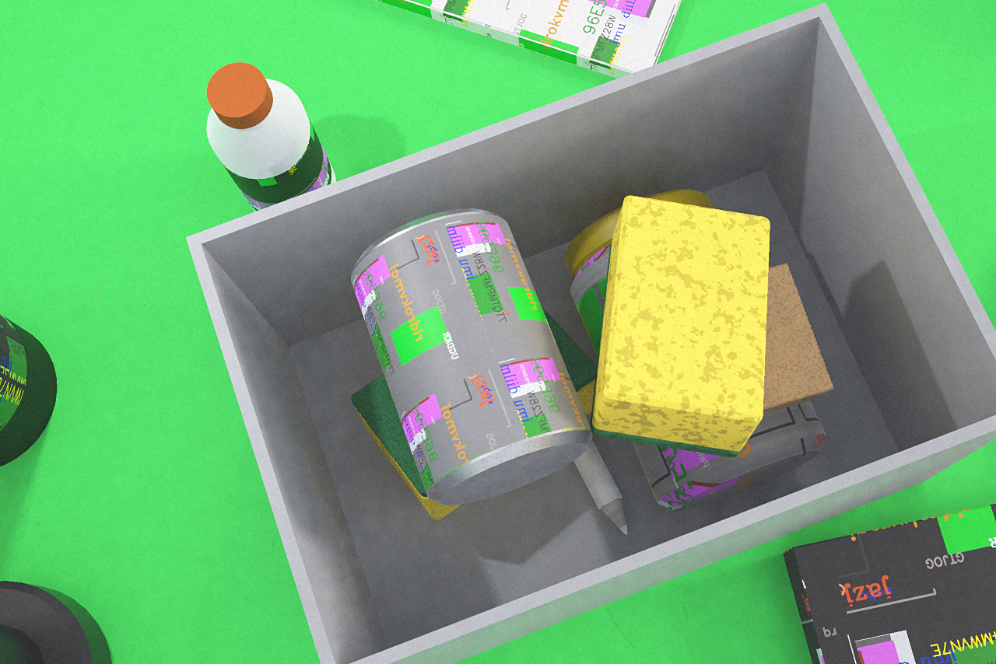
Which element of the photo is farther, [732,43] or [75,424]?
[75,424]

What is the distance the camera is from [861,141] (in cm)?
54.8

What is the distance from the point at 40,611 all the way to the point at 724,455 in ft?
1.173

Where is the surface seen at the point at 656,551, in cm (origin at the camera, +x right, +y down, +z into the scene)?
(6.2, 8.6, 48.2)

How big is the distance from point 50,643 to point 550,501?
0.266 m

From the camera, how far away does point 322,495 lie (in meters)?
0.609

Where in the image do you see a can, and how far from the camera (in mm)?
(468, 356), 493 mm

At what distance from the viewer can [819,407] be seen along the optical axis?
0.663 meters

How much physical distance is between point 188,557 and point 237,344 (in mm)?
188

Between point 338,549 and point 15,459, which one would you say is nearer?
point 338,549

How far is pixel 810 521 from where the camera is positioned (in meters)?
0.612

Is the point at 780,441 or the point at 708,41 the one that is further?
the point at 708,41

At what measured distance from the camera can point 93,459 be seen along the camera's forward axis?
0.683 metres

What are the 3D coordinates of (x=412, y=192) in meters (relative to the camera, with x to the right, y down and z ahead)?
(-0.039, -0.064, 0.560)

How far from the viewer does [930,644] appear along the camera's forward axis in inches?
23.65

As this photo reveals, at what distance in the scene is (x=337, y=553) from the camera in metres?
0.587

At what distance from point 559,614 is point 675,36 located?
35.4cm

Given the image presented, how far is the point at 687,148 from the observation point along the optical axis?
2.072ft
